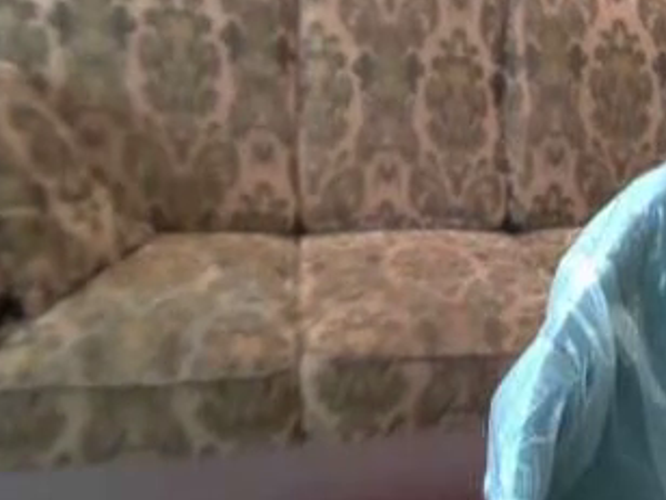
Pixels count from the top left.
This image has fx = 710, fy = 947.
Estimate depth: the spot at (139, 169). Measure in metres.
Roughly 1.742 m from the viewpoint.
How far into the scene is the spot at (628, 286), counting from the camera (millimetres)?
It's about 249 mm away.
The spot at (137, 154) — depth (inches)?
Close to 68.5 in.
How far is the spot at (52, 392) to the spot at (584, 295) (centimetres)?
Straight line: 112.1 cm.
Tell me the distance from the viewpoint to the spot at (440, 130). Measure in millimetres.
It's roughly 1783 mm from the lens.
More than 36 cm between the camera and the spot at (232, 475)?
yes
